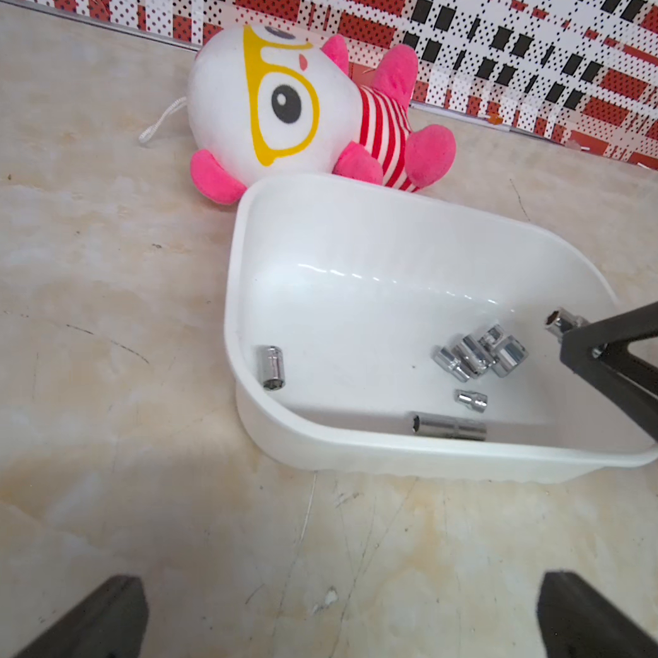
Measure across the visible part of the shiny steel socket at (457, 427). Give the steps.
Actual size ~ 4.6 cm
Edge pixels: (412, 423), (485, 430)
Size in the image = sqrt((485 - 412)**2 + (430 - 423)**2) = 73 px
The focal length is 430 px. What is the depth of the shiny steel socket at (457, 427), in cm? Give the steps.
Depth = focal length * actual size / size in the image = 430 * 4.6 / 73 = 27.1 cm
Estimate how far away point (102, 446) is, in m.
0.20
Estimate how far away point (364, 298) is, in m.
0.30
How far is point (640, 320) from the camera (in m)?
0.18
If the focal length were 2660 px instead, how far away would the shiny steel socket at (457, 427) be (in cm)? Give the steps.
Depth = focal length * actual size / size in the image = 2660 * 4.6 / 73 = 167.6 cm
